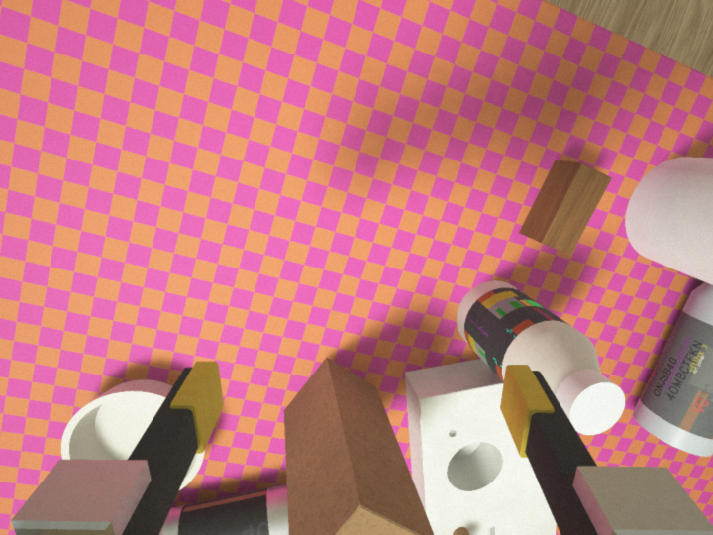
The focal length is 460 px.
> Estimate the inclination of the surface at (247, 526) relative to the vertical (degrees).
46 deg.
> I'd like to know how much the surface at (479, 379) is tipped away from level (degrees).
90 deg.
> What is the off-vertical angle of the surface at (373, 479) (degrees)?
0 deg.
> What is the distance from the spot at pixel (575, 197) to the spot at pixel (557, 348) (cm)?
10 centimetres.
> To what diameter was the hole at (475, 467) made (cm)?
4 centimetres.
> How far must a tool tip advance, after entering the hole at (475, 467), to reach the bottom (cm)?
3 centimetres.
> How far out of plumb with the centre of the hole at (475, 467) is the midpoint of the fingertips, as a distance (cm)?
19 centimetres.
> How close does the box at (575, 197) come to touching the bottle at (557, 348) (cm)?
4 centimetres.
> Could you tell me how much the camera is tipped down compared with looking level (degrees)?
70 deg.
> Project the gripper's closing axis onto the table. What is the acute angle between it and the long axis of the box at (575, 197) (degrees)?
67 deg.
